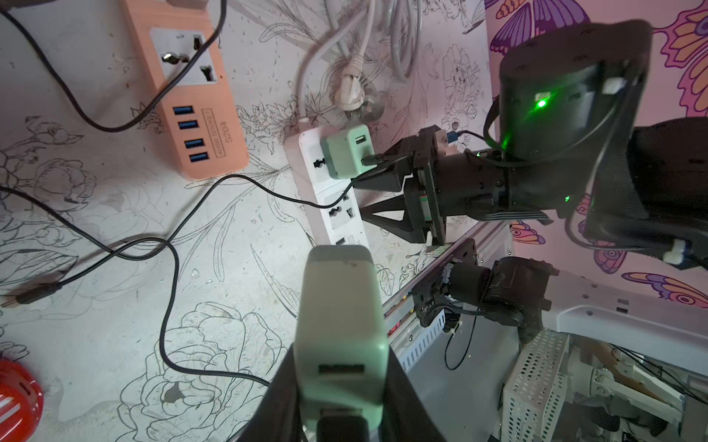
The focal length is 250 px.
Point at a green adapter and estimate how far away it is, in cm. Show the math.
Location: (347, 146)
Opposite edges: (325, 160), (373, 146)
Size in the image = √((373 − 325)² + (160 − 146)²) = 50 px
Actual size ≈ 5.0 cm
Depth = focal length × actual size / size in the image = 250 × 5.0 / 50 = 25.0 cm
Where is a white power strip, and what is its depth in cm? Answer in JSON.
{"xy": [335, 224], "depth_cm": 26.9}
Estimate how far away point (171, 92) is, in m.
0.171
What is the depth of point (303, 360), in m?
0.063
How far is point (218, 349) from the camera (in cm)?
22.7
